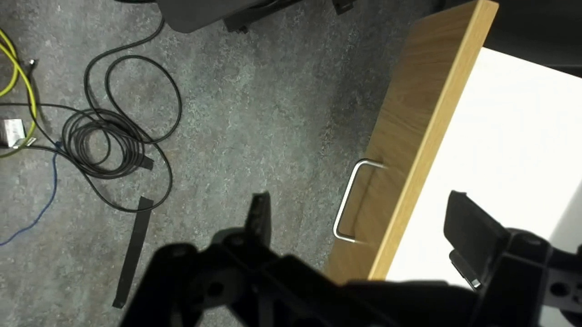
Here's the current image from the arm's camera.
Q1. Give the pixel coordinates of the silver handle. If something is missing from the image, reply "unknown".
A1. [344, 199]

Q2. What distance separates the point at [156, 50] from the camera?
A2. 107.2 centimeters.

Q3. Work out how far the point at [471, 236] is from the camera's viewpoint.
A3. 13.7 centimeters.

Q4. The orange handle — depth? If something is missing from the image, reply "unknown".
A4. unknown

